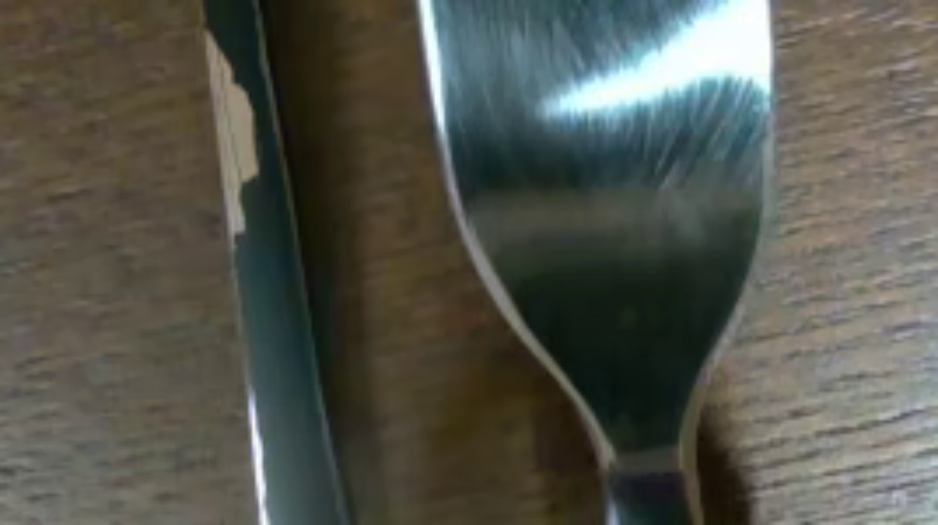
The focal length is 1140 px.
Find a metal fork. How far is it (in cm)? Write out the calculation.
Location: (600, 43)
Edge pixels: (457, 211), (766, 177)
Size in the image = √((766 - 457)² + (211 - 177)²) = 311 px
Physical size ≈ 2.5 cm
Distance = focal length × physical size / size in the image = 1140 × 2.5 / 311 = 9.2 cm
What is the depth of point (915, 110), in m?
0.091
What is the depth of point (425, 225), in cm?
9.5
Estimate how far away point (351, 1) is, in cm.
9.1
